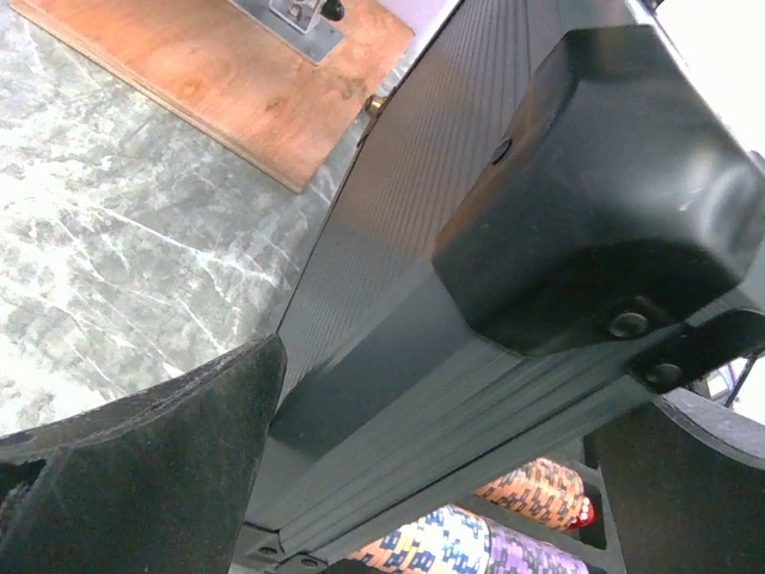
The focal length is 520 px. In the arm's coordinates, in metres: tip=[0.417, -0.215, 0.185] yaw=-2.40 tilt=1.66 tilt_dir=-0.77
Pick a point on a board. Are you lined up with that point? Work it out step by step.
Board: at (188, 48)
Going straight down, the gripper lands at: (248, 535)
Offset right in the picture ≈ -0.159 m
Offset up in the picture ≈ 0.336 m
Picture right, in the arm's axes = (cos(yaw), sin(yaw)) = (cos(-2.40), sin(-2.40)) = (-0.737, -0.675)
Picture up, in the arm's axes = (-sin(yaw), cos(yaw)) = (0.675, -0.737)
Move = offset right × picture right + offset up × picture up = -0.159 × (-0.737, -0.675) + 0.336 × (0.675, -0.737) = (0.344, -0.140) m
New position = tip + move = (0.417, -0.215) + (0.344, -0.140) = (0.761, -0.355) m
Length of the move = √(0.344² + (-0.140)²) = 0.371 m
Lined up (within 0.02 m)? 0.371 ≥ 0.02, so no
